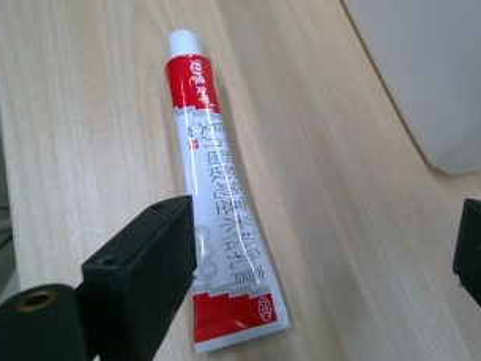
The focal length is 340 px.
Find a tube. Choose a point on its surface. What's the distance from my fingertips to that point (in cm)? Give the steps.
Where the fingertips would meet: pixel (318, 208), depth: about 11.2 cm
Tube: pixel (221, 205), depth: about 12.7 cm
Ahead = object depth - fingertip depth = 12.7 - 11.2 = 1.5 cm
Right of the fingertips: about -3.5 cm
Down from the fingertips: about 0.0 cm
Straight-line distance = sqrt(ahead^2 + right^2 + down^2) = sqrt(1.5^2 + (-3.5)^2 + 0.0^2) = 3.8 cm
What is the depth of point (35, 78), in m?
0.155
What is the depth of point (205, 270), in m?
0.122
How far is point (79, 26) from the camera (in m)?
0.168
